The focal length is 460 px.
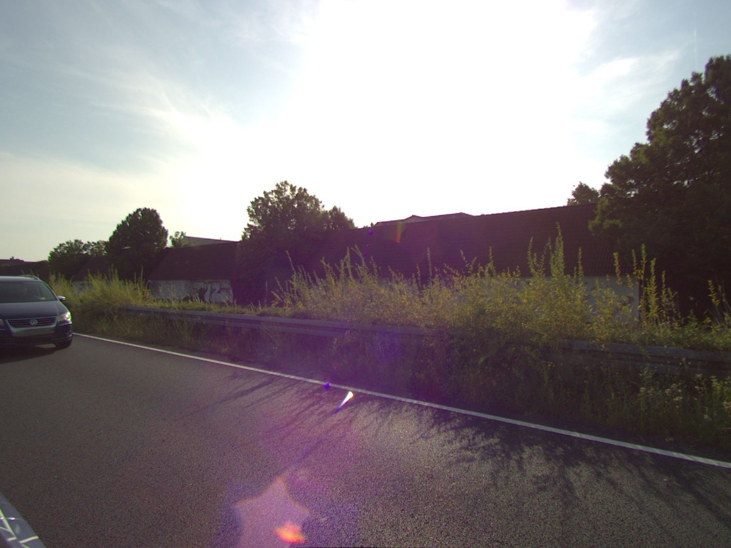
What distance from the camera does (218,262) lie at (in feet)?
161

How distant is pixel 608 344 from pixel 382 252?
28.7 m

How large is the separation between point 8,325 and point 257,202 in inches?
1171

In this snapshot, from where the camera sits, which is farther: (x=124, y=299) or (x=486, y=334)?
(x=124, y=299)

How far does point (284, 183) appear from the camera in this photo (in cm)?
3990

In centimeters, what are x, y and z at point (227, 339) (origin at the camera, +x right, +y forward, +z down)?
(-334, 1094, 154)

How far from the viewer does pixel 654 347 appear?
5.21 meters

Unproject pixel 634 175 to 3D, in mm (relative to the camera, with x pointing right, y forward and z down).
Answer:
(11898, 20545, -4263)

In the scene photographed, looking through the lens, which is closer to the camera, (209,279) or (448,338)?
(448,338)

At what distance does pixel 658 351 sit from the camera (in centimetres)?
514

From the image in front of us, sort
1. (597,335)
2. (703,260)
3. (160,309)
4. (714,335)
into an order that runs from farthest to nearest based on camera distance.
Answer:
1. (703,260)
2. (160,309)
3. (597,335)
4. (714,335)

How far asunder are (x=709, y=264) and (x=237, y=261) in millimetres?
32203

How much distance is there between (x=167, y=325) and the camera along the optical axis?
42.0ft

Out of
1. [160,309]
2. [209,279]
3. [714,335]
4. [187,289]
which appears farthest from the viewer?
[187,289]

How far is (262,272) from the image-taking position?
3730cm

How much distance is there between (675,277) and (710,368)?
1747 cm

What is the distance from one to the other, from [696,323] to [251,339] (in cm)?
823

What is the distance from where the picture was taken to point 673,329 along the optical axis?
18.3 ft

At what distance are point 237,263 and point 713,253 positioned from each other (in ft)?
106

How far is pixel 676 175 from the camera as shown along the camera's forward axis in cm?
2025

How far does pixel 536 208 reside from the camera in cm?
2853

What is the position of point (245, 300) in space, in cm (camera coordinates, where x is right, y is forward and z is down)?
(-1155, 4333, 245)
